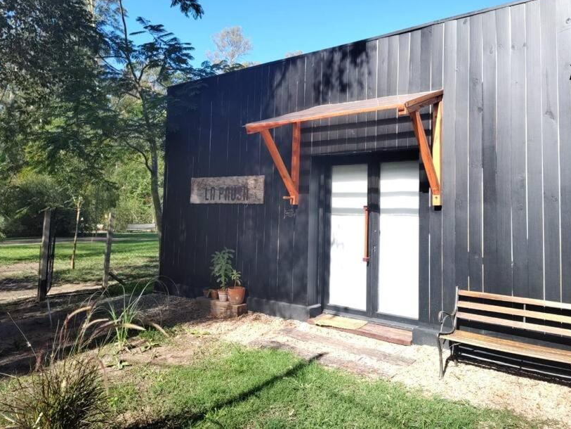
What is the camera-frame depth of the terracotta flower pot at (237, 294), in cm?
587.9
